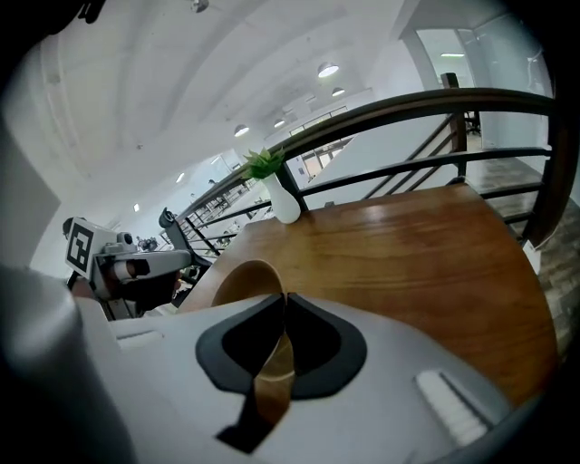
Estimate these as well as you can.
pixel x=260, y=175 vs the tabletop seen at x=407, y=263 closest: The tabletop seen at x=407, y=263
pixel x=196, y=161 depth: 4038 mm
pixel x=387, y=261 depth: 238 mm
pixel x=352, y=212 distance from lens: 416 mm
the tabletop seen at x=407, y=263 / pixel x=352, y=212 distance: 237 mm
